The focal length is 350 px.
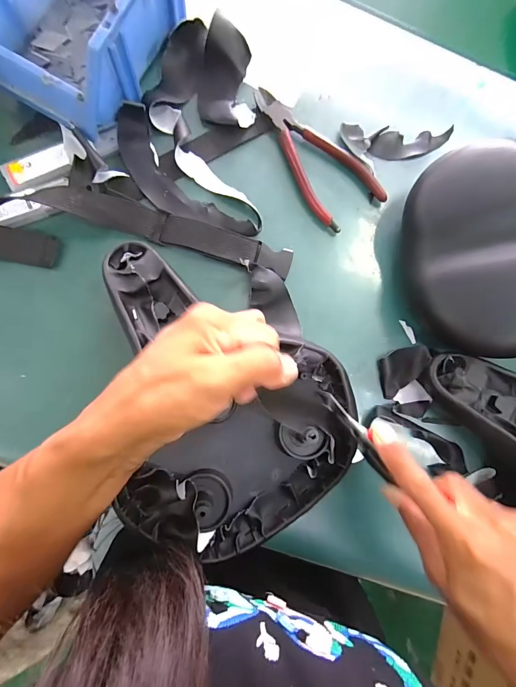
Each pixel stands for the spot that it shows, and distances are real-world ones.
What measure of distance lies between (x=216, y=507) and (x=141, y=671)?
0.387ft

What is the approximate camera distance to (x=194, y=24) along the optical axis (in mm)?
316

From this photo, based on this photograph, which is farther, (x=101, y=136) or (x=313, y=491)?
(x=101, y=136)

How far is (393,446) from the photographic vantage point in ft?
0.735

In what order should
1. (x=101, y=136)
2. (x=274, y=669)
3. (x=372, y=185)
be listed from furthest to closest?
(x=372, y=185) > (x=101, y=136) > (x=274, y=669)

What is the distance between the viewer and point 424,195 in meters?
0.308

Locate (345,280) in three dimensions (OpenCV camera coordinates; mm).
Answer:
(86, -63, 343)

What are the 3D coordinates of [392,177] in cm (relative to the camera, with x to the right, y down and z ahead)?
(13.6, -16.8, 34.9)

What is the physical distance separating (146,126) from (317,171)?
16.5 cm

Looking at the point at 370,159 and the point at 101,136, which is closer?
the point at 101,136

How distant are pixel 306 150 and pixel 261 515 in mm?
337

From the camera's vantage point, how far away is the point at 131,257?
10.82 inches

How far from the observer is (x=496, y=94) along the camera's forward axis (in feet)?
1.229

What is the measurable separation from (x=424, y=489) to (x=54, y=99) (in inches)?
15.50

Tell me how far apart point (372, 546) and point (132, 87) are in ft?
1.527

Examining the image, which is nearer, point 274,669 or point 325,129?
point 274,669

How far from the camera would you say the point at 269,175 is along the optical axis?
1.093ft

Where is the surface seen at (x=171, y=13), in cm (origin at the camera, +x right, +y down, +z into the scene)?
(-7.8, -29.7, 31.1)

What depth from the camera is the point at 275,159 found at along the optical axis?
334 mm

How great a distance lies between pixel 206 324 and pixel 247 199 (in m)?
0.192

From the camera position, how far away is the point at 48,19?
0.317 metres

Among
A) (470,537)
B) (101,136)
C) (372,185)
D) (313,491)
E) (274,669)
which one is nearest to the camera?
(274,669)

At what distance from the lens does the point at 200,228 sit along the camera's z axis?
1.042 ft
